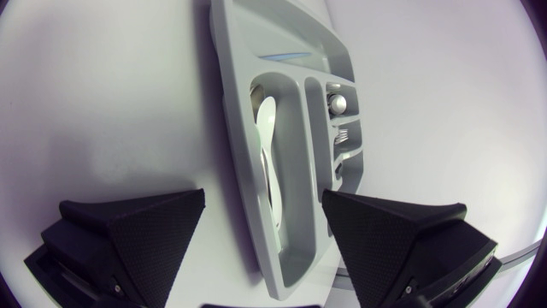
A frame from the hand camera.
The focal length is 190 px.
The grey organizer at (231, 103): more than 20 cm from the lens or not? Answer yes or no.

no

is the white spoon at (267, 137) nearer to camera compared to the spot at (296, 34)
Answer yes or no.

yes

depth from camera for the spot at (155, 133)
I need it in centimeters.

It's about 9 cm away.

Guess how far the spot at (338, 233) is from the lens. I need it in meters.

Close to 0.08 m.

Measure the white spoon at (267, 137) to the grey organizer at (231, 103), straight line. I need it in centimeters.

Just about 6 cm.

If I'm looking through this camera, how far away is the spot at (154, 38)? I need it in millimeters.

It's roughly 89 mm from the lens.

